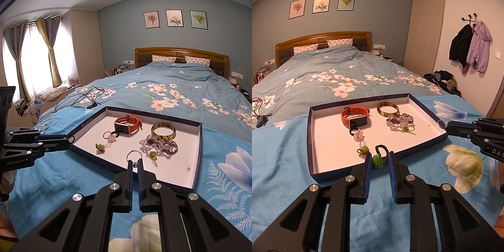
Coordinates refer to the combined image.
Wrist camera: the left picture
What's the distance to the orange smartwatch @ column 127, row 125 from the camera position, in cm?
29.0 centimetres
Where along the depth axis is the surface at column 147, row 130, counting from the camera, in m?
0.304 metres
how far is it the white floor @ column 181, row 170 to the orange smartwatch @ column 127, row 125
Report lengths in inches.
6.4 inches
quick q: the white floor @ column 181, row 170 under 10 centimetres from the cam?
no
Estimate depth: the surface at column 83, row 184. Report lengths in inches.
7.6 inches
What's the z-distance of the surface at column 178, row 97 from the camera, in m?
0.632 metres
